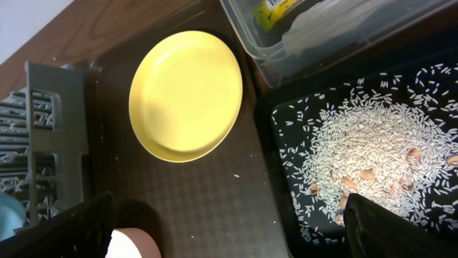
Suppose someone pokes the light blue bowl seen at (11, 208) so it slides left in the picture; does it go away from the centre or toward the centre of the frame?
Away from the centre.
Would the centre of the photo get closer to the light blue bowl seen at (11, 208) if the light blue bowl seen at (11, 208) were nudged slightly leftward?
No.
